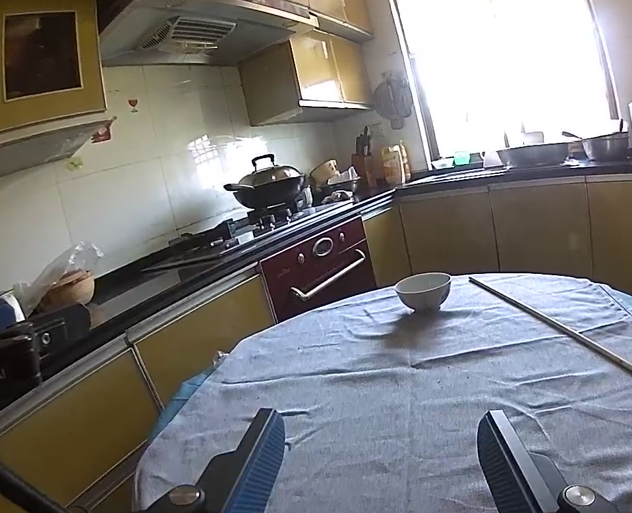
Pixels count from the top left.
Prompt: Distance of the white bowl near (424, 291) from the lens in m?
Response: 0.81 m.

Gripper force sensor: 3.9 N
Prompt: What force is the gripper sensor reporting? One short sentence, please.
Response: The gripper force sensor reads 3.9 N.

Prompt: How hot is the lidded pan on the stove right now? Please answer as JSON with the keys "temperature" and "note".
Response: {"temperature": null, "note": "The pan's temperature can't be told from a photo."}

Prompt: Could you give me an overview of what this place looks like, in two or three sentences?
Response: This is a kitchen with yellowish cabinets, a dark countertop and a bright window. A lidded pan sits on the stove below a range hood, and a dark red panel with a handle is set beneath the counter. In front is a table covered with a grayish-blue cloth, holding a bowl and a long thin stick, with two gripper fingers at the bottom edge.

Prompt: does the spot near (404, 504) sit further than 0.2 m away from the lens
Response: Yes.

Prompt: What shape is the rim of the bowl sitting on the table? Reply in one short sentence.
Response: The bowl's rim is round.

